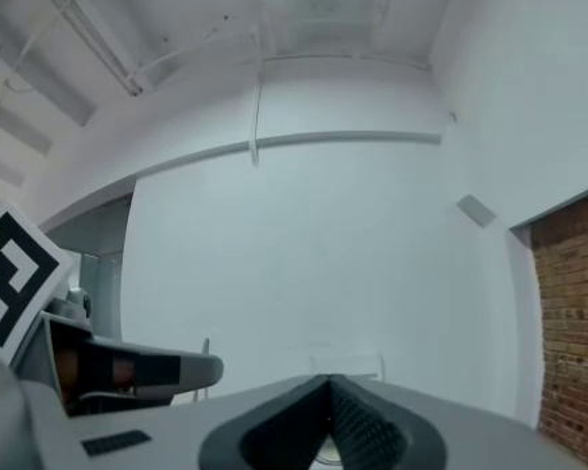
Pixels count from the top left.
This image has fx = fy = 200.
Give me the range from the camera to the point at [225, 178]. (Unit: millimeters) Reply in plain English. Maybe 1326mm.
closer one? the point at [341, 366] / the point at [385, 209]
Reply in plain English. The point at [341, 366] is closer to the camera.
The point at [352, 166] — depth in millimeters? Reply in plain English. Roughly 1181mm from the viewpoint.
Can you estimate how far the point at [391, 202] is from the point at [341, 366] in millimeters? Reply in plain English. About 911mm apart.
Depth estimate for the point at [499, 375], please. (Unit: millimeters) Reply in plain English. Approximately 578mm.
How far apart, point to point, are the point at [225, 178] and the point at [265, 213] in millimeters? Reply in plain English. Straight line: 396mm.
